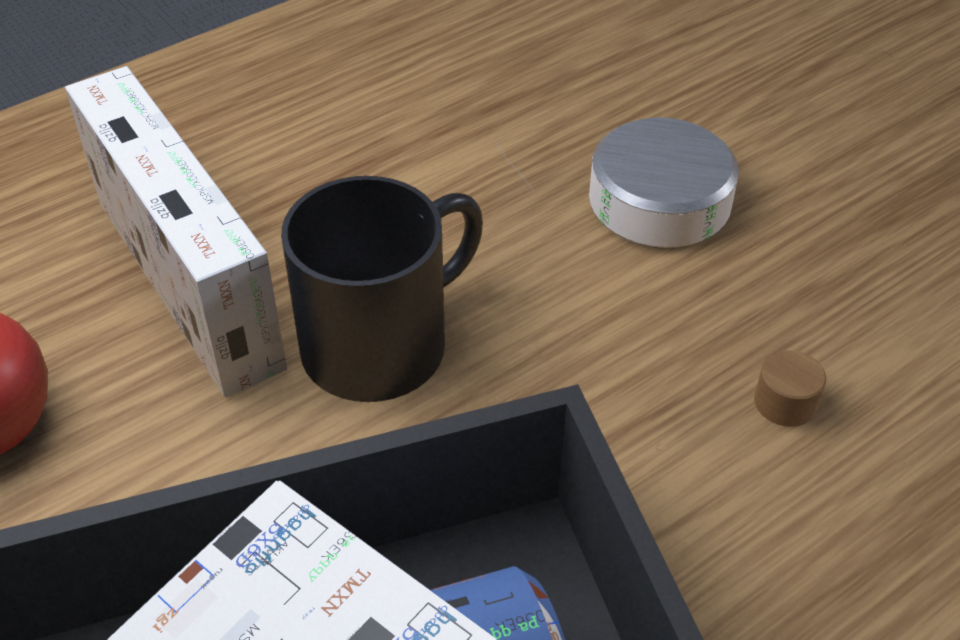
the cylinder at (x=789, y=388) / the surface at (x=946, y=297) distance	14.0cm
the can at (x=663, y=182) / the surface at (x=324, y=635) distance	36.9cm
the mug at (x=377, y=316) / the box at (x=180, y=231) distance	10.4cm
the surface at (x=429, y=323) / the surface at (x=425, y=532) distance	10.5cm
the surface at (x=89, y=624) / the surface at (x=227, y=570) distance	12.7cm
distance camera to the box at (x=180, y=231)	58.5cm
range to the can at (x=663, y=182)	69.1cm
